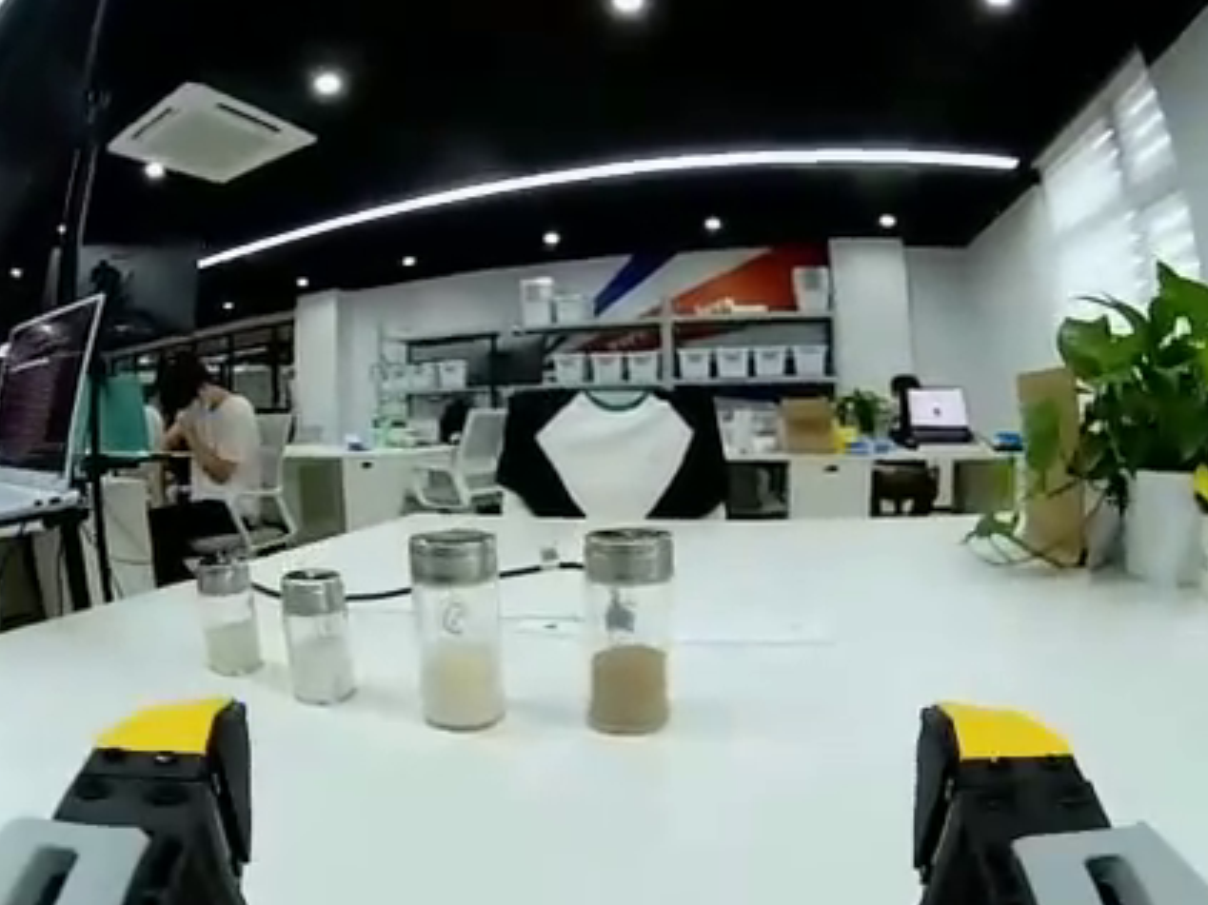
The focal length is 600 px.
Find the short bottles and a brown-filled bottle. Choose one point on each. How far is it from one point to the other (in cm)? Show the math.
Short bottles: pixel (318, 635), depth ≈ 35.5 cm
Brown-filled bottle: pixel (629, 629), depth ≈ 33.5 cm
Difference in the image plane ≈ 20.2 cm
Depth difference = 35.5 − 33.5 = 2.0 cm
Distance = √(difference in the image plane² + depth difference²) = √(20.2² + 2.0²) = 20.3 cm
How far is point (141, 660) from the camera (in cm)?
38.0
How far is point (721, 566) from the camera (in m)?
0.74
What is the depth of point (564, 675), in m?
0.43
